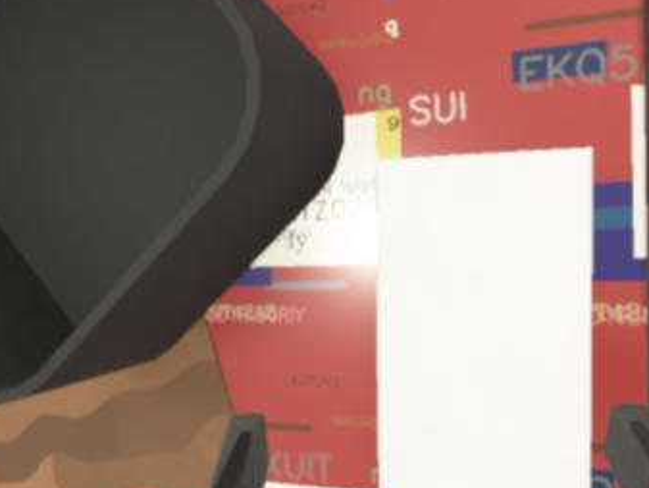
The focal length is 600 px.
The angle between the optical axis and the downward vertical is 23 degrees.
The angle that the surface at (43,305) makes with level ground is 89 degrees.
